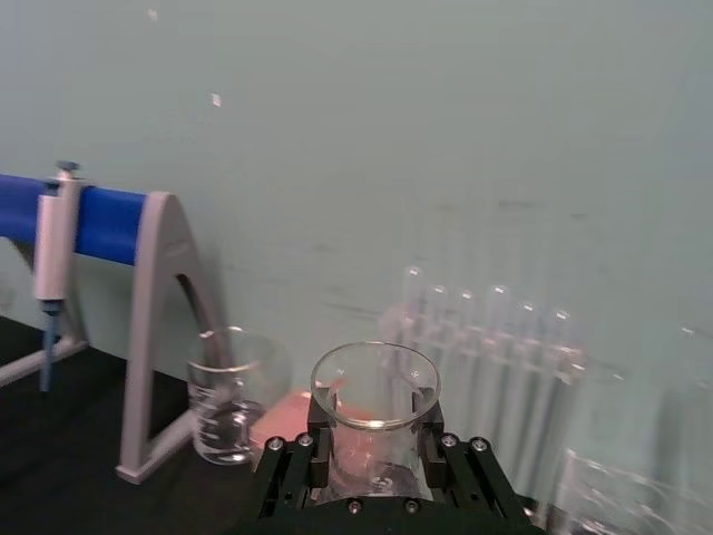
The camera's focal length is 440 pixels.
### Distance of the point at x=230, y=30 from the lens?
426 mm.

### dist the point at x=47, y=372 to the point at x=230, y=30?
390 mm.

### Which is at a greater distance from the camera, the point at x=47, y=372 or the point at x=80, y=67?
The point at x=80, y=67.

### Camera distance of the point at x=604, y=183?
330 mm.

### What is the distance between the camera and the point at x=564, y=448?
400 mm.

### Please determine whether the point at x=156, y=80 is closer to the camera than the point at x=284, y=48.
No.

